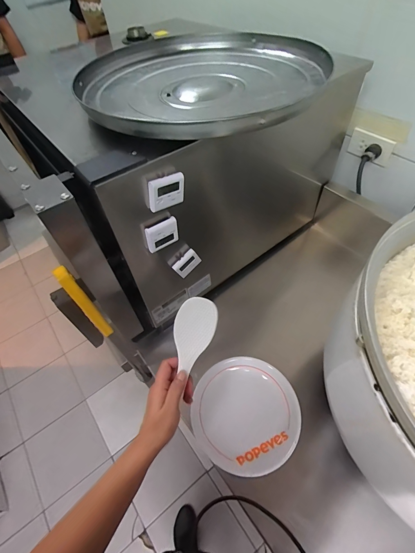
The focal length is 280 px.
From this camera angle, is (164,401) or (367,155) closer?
(164,401)

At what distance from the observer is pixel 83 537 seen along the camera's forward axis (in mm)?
336

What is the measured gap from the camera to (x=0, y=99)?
0.78 metres

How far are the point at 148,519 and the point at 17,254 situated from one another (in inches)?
66.51

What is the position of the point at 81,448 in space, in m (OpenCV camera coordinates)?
(-0.552, 0.754, 1.218)

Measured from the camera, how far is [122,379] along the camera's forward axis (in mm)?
1374

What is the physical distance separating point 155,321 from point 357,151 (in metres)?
0.73

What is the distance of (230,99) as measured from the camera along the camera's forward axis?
0.53m

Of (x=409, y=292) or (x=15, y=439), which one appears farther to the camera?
(x=15, y=439)

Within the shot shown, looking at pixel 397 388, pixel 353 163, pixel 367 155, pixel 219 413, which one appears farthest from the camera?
pixel 353 163

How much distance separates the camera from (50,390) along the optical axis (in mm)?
1358

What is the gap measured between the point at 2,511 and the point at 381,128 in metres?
1.79

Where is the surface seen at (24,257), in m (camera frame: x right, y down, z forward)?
(-1.219, -0.129, 1.859)

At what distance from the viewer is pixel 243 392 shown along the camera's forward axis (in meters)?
0.61

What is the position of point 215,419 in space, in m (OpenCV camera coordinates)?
(0.018, 0.308, 0.601)

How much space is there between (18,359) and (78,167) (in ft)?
4.71

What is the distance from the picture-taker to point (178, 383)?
403mm

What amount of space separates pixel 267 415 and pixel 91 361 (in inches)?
45.08

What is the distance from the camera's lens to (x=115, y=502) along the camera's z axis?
1.167ft

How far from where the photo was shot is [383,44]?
741 millimetres

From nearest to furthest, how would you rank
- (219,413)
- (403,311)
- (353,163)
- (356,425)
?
(403,311)
(356,425)
(219,413)
(353,163)

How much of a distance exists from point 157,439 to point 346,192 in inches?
32.35

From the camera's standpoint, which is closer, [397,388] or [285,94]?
[397,388]
